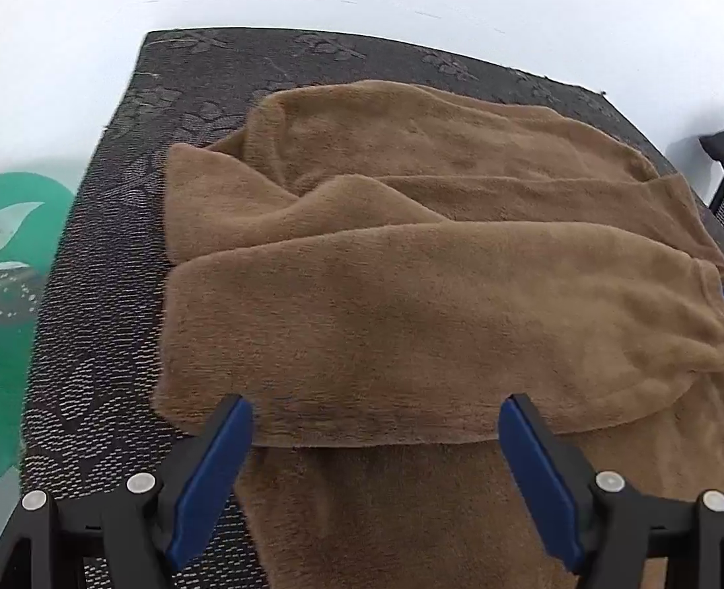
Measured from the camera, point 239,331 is 15.6 centimeters away.
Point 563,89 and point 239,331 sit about 63.5 centimeters from each other.
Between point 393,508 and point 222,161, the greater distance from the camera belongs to point 222,161.
